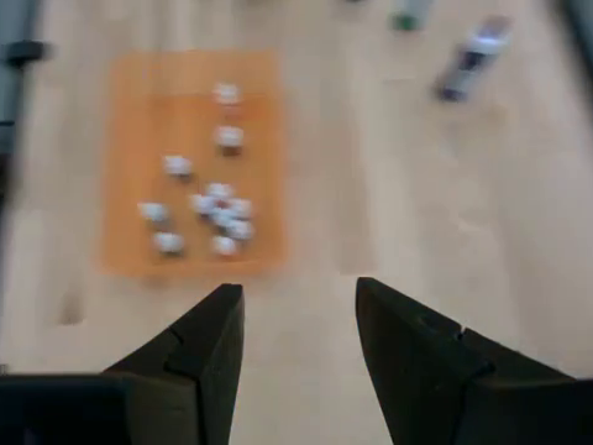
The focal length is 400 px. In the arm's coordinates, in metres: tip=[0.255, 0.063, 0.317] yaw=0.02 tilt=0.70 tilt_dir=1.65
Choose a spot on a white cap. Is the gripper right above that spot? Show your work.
White cap: at (224, 245)
Spot straight below the gripper: (291, 347)
Error right in the image ≈ -0.071 m
Error up in the image ≈ 0.104 m
Image right, in the arm's axes = (cos(yaw), sin(yaw)) = (cos(0.02), sin(0.02)) = (1.000, 0.020)
Image up, in the arm's axes = (-sin(yaw), cos(yaw)) = (-0.020, 1.000)
Move = error right × image right + error up × image up = -0.071 × (1.000, 0.020) + 0.104 × (-0.020, 1.000) = (-0.073, 0.103) m
Target = tip + move = (0.255, 0.063) + (-0.073, 0.103) = (0.182, 0.166) m
Distance to move = √((-0.073)² + 0.103²) = 0.126 m
Lined up (within 0.02 m)? 0.126 ≥ 0.02, so no
